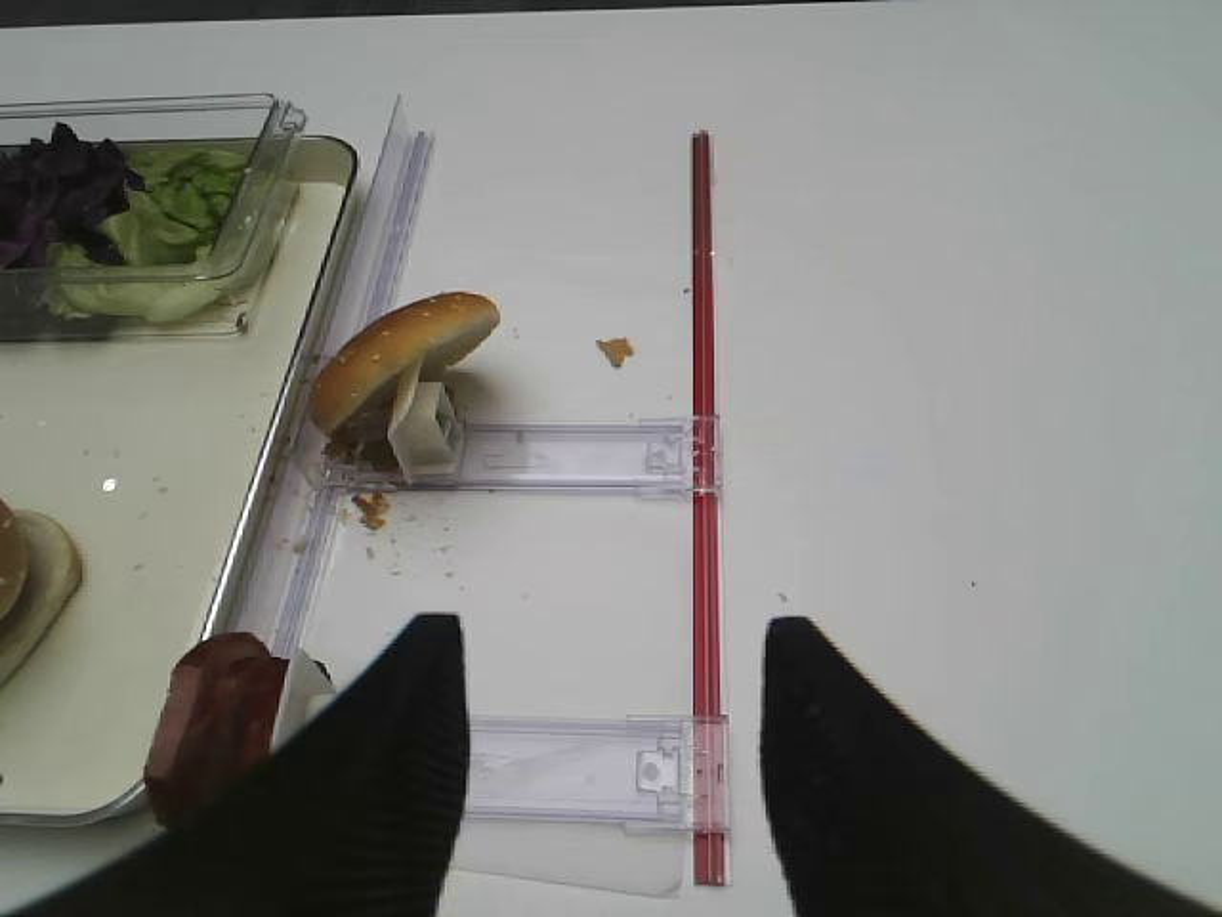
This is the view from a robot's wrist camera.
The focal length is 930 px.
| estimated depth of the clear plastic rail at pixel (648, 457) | 41.1 centimetres |
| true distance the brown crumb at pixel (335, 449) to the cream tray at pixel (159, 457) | 8.0 centimetres |
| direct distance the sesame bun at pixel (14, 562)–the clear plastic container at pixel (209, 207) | 21.7 centimetres |
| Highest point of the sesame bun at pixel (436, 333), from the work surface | 7.7 centimetres |
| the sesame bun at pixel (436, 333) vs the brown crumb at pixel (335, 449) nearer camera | The sesame bun |
